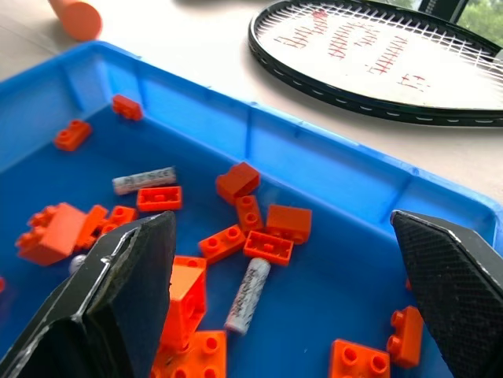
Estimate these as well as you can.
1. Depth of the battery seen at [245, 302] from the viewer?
approximately 17.0 centimeters
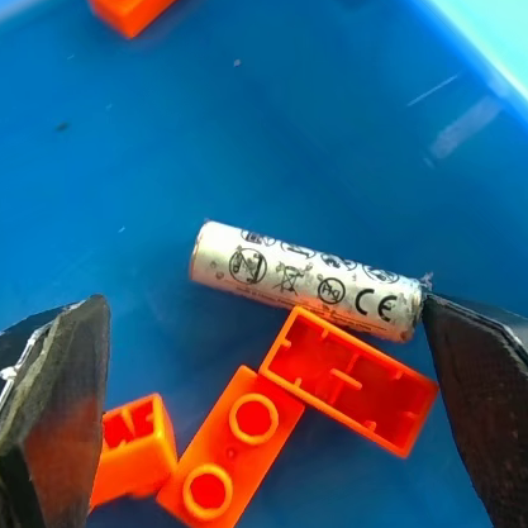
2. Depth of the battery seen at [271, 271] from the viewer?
approximately 10.4 centimeters
